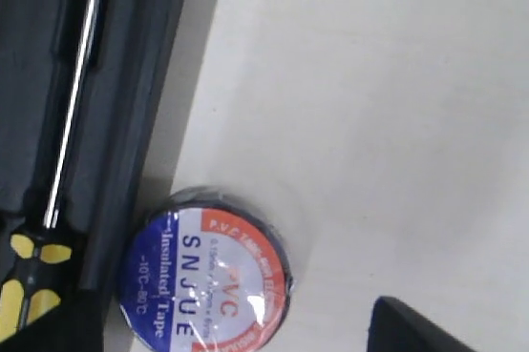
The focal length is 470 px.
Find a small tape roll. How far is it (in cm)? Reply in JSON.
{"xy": [205, 279], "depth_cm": 13.8}
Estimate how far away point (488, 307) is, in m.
0.152
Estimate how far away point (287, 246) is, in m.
0.150
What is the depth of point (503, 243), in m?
0.147
